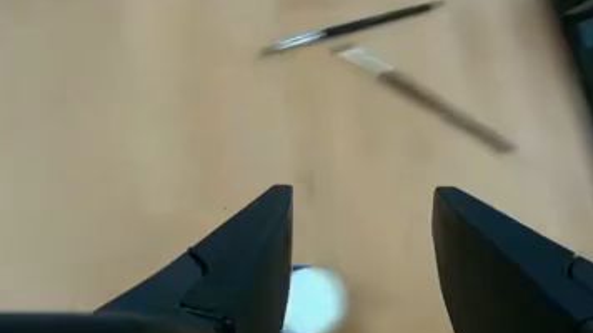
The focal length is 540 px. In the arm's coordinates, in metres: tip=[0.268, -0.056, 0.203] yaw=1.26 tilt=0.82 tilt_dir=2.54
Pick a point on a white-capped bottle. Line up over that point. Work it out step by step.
White-capped bottle: pixel (310, 303)
Spot straight below the gripper: (218, 303)
Error right in the image ~ 0.024 m
Error up in the image ~ -0.008 m
Image right, in the arm's axes = (cos(yaw), sin(yaw)) = (cos(1.26), sin(1.26)) = (0.306, 0.952)
Image up, in the arm's axes = (-sin(yaw), cos(yaw)) = (-0.952, 0.306)
Move = error right * image right + error up * image up = 0.024 * (0.306, 0.952) + (-0.008) * (-0.952, 0.306) = (0.015, 0.020) m
Target = tip + move = (0.268, -0.056) + (0.015, 0.020) = (0.283, -0.036) m
Length of the move = sqrt(0.015**2 + 0.020**2) = 0.025 m
Lined up to begin with (within 0.02 m)? 0.025 >= 0.02, so no
